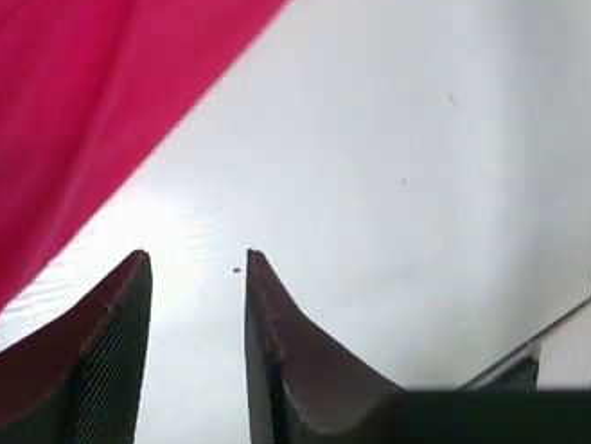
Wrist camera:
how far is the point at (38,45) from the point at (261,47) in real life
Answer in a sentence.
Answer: distance from the point at (261,47) to the point at (38,45) is roughly 12.6 centimetres
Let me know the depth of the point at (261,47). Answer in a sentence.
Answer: The depth of the point at (261,47) is 33.3 centimetres.
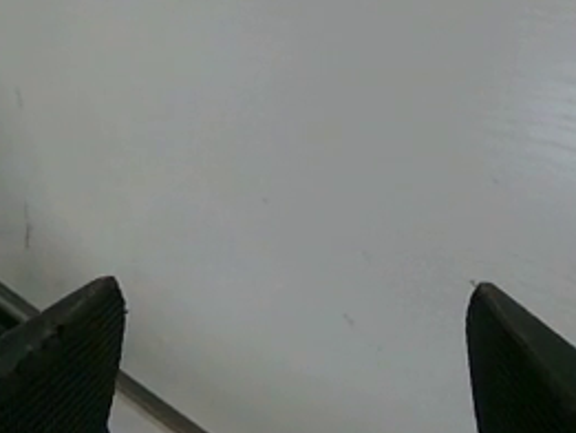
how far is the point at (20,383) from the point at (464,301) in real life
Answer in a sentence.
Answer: distance from the point at (464,301) to the point at (20,383) is roughly 20.2 centimetres
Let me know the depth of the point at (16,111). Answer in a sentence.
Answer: The depth of the point at (16,111) is 48.7 centimetres.
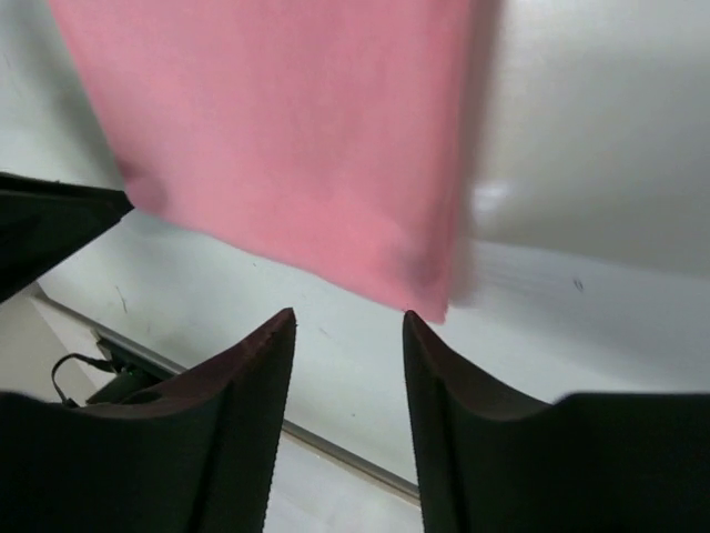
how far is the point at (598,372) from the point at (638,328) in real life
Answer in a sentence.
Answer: distance from the point at (638,328) to the point at (598,372) is roughly 2.7 centimetres
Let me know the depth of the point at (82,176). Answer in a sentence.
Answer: The depth of the point at (82,176) is 31.8 centimetres.
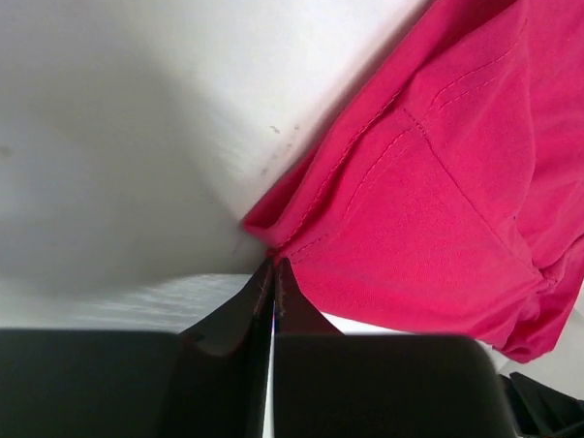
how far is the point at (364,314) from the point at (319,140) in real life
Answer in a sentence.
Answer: distance from the point at (319,140) to the point at (364,314) is roughly 12.1 centimetres
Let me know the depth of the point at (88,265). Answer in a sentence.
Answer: The depth of the point at (88,265) is 10.5 centimetres.
